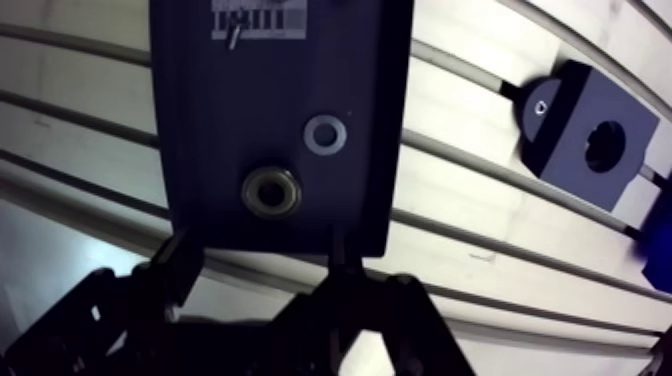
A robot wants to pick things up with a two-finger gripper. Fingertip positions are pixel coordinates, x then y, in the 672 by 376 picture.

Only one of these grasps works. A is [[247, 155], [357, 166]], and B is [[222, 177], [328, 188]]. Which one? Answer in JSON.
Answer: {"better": "B", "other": "slips"}

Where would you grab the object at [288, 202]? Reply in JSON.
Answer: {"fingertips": [[228, 175], [318, 200]]}

